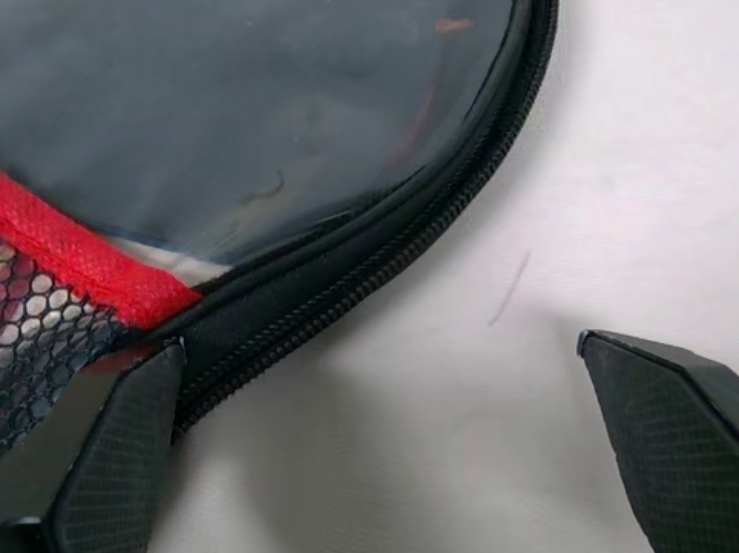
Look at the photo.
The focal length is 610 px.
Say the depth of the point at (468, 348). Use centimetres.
11.6 cm
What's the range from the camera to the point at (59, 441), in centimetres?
6.3 cm
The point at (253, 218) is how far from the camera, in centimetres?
11.5 cm
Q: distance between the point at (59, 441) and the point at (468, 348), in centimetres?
7.5 cm
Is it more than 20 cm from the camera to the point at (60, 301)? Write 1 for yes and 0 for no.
0
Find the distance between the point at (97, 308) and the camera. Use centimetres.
10.3 cm
